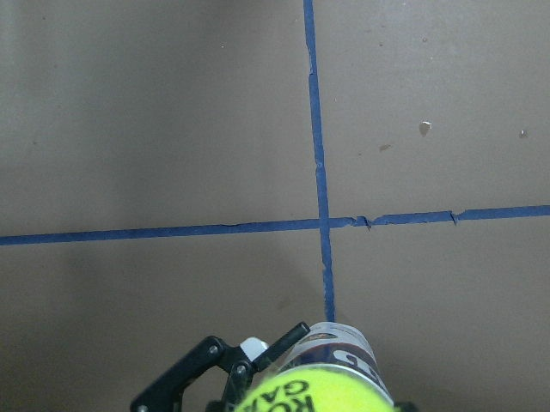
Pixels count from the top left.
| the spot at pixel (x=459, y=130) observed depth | 16 in |
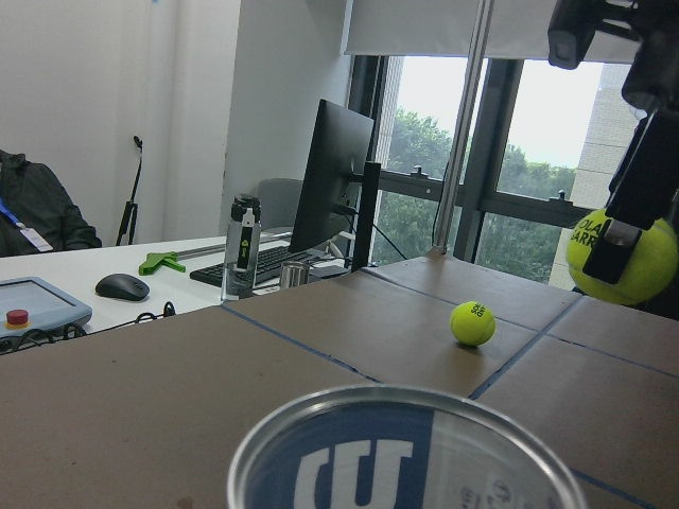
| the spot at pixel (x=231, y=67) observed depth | 89 in |
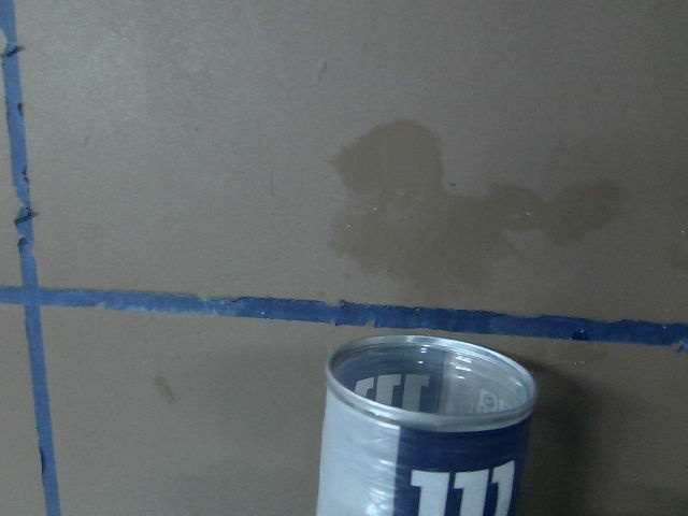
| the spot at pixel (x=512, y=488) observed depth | 6 in |
